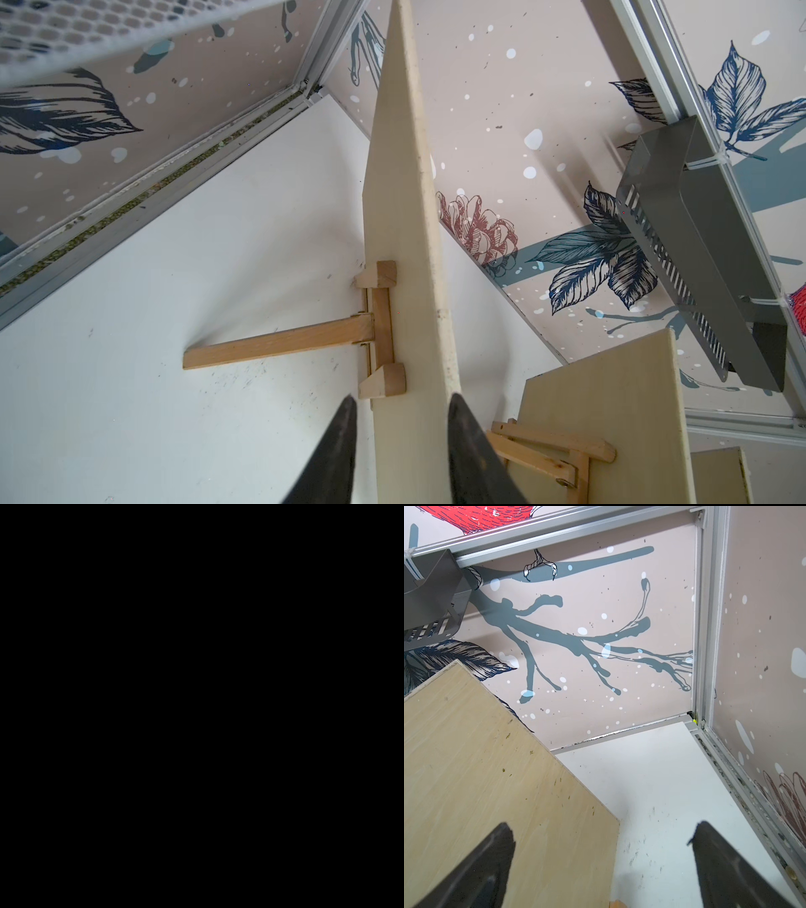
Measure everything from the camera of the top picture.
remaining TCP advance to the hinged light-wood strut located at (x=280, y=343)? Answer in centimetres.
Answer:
13 centimetres
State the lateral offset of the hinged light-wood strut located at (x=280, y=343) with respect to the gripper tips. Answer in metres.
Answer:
left: 0.11 metres
